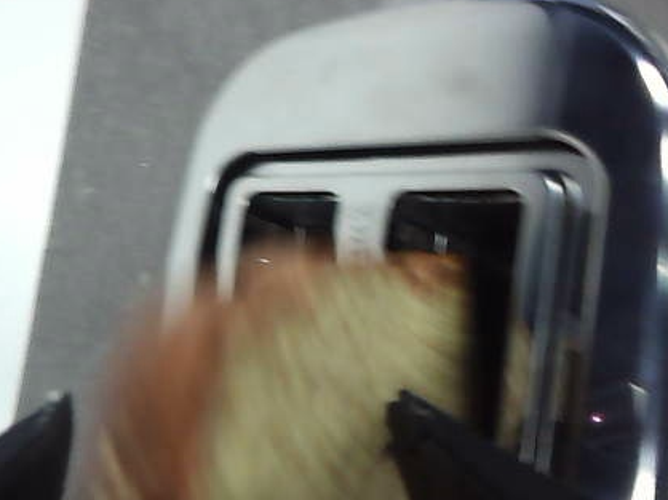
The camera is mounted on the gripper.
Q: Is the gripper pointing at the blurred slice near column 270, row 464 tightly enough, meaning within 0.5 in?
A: nope
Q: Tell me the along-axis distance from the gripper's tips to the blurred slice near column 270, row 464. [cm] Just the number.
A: 1.8
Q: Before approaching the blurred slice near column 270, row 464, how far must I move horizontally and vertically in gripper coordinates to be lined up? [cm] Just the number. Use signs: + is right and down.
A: (0.8, 2.3)
